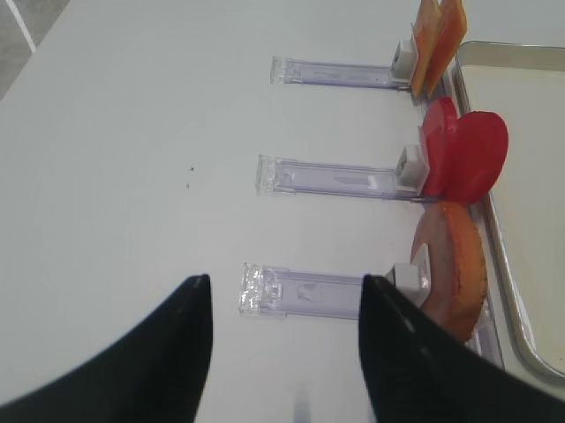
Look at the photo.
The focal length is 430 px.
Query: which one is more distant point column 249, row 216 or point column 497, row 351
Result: Point column 249, row 216.
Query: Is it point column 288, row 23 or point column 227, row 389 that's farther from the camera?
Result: Point column 288, row 23.
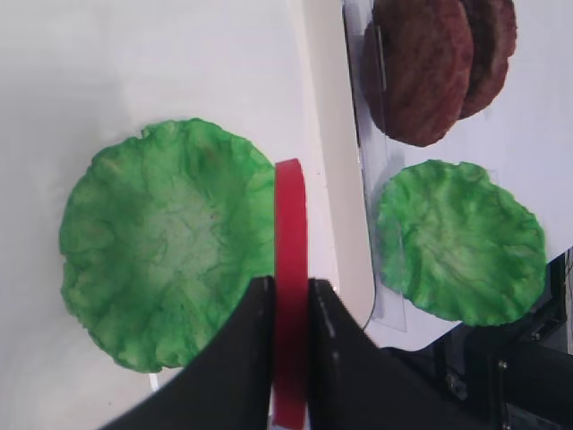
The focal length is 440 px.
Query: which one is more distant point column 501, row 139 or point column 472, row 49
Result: Point column 501, row 139.
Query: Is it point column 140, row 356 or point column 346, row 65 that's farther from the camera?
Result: Point column 346, row 65.
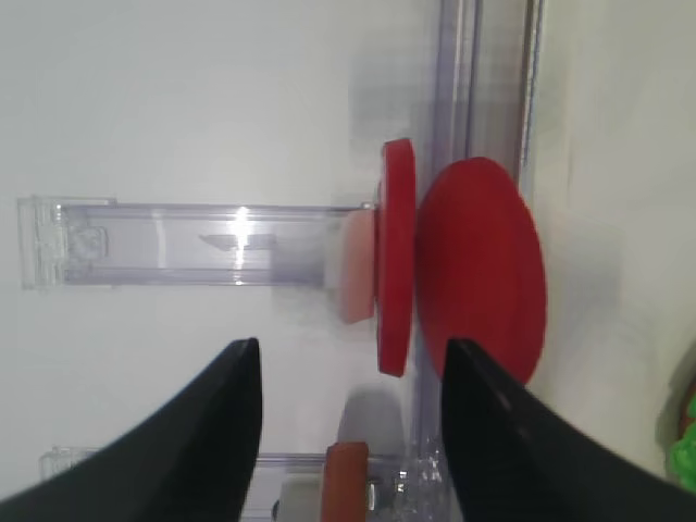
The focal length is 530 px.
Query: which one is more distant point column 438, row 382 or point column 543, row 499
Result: Point column 438, row 382.
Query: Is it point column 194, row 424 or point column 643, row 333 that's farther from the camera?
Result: Point column 643, row 333.
